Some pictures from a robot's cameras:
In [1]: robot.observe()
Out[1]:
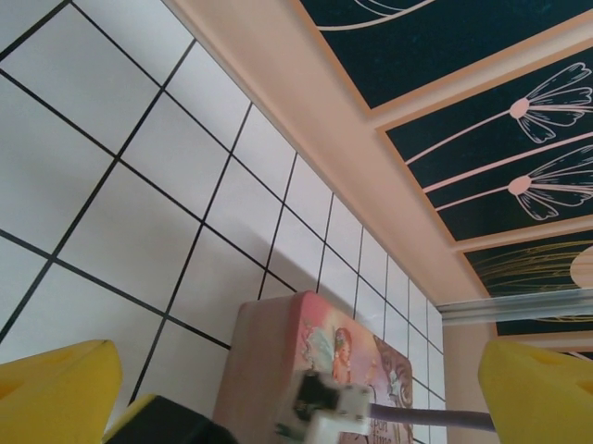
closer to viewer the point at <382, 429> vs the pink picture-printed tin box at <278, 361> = pink picture-printed tin box at <278, 361>
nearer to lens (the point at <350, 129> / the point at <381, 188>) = point at <350, 129>
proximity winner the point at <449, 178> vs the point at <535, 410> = point at <535, 410>
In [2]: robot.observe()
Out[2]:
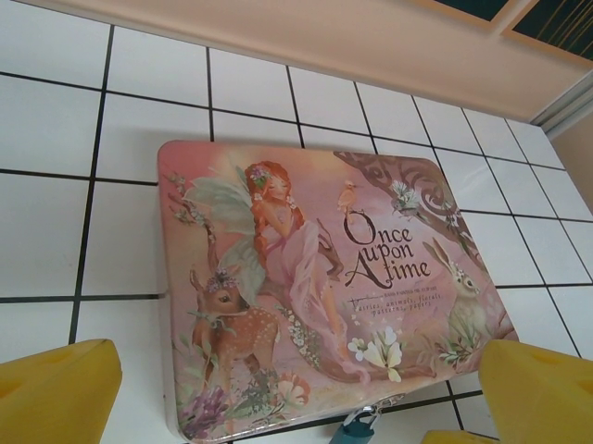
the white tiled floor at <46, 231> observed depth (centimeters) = 26.3
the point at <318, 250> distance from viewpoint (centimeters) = 23.8
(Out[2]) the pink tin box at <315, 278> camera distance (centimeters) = 22.8
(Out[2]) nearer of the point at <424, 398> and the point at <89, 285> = point at <89, 285>
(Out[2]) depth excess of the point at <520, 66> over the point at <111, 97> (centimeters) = 23.6
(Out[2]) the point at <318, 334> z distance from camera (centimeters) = 21.1
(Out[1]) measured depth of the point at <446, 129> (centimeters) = 51.1
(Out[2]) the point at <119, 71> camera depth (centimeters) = 35.9
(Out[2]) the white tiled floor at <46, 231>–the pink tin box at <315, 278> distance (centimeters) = 19.8
